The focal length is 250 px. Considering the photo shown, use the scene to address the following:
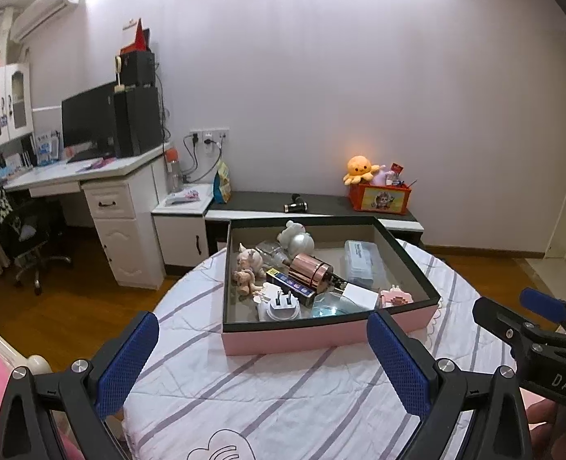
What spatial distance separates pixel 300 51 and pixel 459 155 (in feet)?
4.01

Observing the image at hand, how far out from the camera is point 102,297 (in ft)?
3.85

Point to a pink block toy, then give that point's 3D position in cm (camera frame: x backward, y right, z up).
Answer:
[395,297], at (-32.0, 16.0, -9.3)

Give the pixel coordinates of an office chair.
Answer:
(30, 236)

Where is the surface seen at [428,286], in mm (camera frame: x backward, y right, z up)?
(-308, 206, -76)

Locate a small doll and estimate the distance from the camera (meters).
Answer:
(248, 264), 0.358 meters

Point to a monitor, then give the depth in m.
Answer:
[95, 125], 1.148 m

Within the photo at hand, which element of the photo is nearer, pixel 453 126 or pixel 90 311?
pixel 90 311

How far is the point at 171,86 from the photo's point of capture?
121.6cm

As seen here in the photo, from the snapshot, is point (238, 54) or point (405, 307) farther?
point (238, 54)

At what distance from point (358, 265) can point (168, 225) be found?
3.708ft

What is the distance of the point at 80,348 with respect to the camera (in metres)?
0.85

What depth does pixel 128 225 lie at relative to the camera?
1071mm

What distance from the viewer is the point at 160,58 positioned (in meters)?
1.12

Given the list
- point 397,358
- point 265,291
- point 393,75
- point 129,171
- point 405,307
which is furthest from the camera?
point 393,75

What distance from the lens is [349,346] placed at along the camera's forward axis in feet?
0.93

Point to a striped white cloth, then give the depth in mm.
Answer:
(287, 412), 206 mm

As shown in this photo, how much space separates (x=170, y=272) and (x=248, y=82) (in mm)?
1206

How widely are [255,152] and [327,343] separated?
1315 millimetres

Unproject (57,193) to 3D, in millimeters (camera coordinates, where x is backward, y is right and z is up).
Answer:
(-953, -1216, 217)

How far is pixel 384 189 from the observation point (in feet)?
4.26

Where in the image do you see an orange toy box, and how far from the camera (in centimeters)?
[381,197], 132.0 centimeters

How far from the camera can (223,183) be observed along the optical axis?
1.35m
